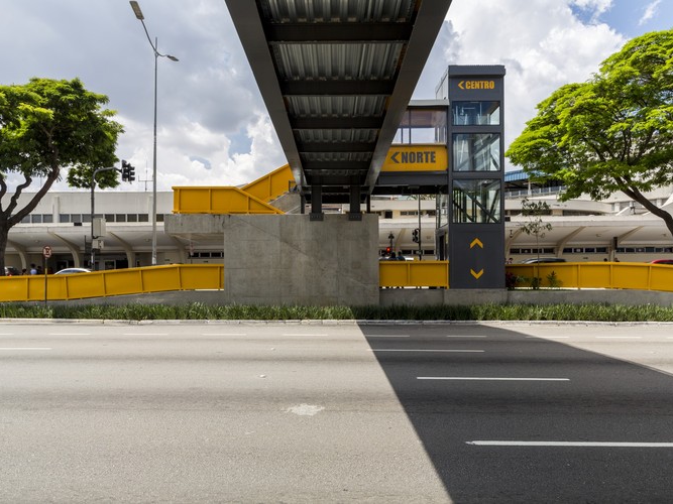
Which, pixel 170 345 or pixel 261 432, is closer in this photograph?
pixel 261 432

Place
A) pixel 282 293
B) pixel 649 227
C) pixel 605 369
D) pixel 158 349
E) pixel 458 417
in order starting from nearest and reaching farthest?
pixel 458 417, pixel 605 369, pixel 158 349, pixel 282 293, pixel 649 227

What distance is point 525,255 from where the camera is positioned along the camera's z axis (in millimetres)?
48475

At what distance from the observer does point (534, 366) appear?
8.48m

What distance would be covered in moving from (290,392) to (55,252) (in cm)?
4981

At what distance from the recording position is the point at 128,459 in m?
4.24

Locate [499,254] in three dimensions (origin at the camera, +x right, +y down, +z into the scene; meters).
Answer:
(6.62, 0.10, 17.47)

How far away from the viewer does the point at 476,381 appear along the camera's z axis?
7.30m

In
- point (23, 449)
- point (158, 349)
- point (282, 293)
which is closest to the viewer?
point (23, 449)

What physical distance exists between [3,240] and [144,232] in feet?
60.6

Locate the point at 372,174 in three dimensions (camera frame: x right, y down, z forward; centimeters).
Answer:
(127, -272, 1506)

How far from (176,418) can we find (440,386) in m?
4.03

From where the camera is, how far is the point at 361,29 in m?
6.99

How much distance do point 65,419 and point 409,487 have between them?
4.34 m

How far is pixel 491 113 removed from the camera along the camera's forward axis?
1767 centimetres

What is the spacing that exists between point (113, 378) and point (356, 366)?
4362 mm

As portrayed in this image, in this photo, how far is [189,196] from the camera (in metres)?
17.0

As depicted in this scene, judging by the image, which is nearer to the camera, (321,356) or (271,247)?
(321,356)

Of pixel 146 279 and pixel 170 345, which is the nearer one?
pixel 170 345

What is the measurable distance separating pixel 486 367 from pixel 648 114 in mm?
16660

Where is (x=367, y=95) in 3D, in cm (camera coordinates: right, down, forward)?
(65, -330, 900)

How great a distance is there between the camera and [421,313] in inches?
610

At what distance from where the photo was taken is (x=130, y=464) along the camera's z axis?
163 inches
